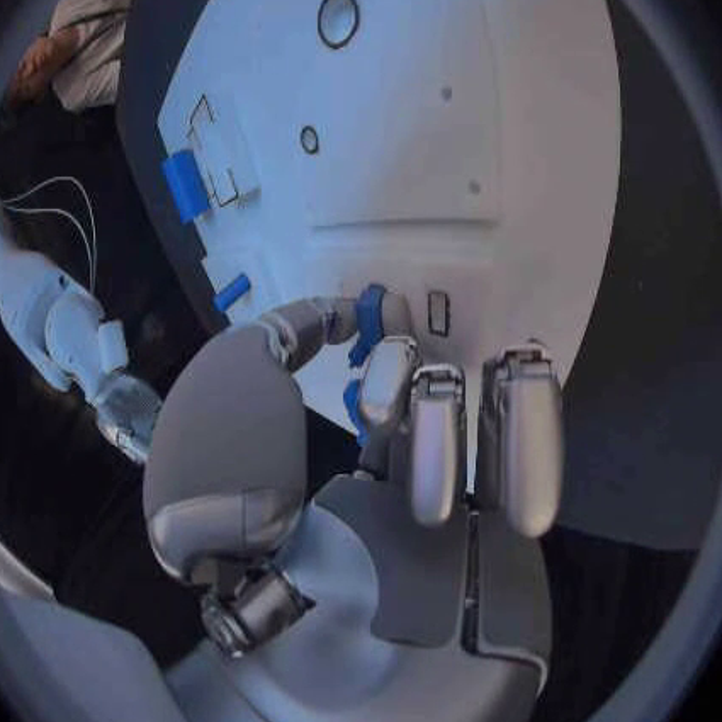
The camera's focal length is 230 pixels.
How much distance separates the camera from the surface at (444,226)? 9.4 cm
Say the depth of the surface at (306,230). 14.0 cm
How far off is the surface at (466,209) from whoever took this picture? 8.0 cm
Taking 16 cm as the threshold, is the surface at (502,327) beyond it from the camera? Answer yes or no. no
